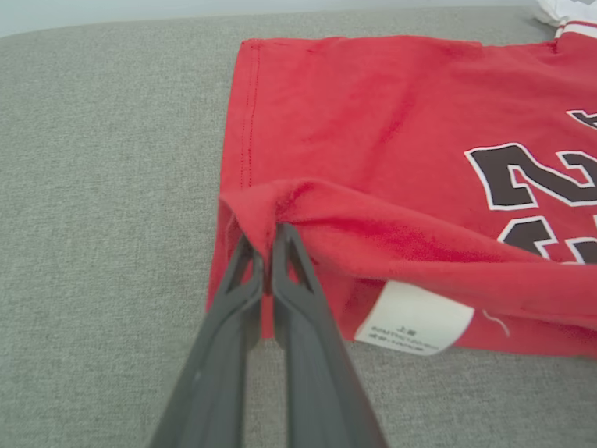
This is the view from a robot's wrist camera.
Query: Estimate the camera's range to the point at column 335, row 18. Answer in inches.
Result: 12.3 in.
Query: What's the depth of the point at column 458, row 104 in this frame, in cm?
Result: 24.4 cm.
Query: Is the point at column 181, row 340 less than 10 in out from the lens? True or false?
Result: True.
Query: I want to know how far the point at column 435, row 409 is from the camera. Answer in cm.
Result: 16.5 cm.
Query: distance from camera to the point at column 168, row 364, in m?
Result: 0.166 m.
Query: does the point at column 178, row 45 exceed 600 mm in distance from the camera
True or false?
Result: False.
